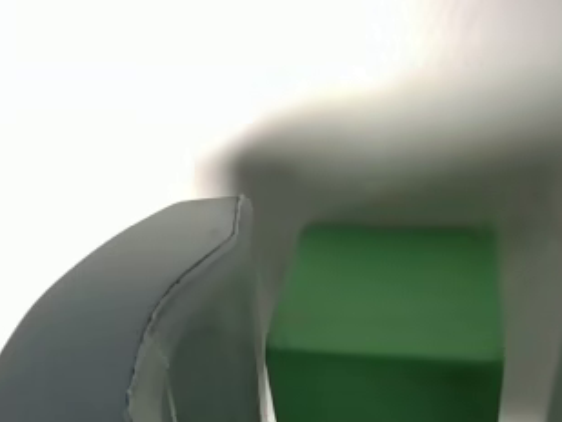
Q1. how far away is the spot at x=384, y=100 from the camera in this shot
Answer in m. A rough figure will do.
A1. Approximately 0.13 m.

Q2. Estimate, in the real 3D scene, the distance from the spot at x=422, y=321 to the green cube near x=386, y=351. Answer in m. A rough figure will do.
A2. Roughly 0.01 m.

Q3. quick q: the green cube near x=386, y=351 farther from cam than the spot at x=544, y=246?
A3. Nope

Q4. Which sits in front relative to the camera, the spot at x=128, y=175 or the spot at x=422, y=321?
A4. The spot at x=422, y=321, it seems.

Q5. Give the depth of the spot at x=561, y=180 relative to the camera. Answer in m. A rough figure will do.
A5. The spot at x=561, y=180 sits about 0.14 m away.

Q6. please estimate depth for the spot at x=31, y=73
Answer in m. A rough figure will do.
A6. 0.15 m or so.

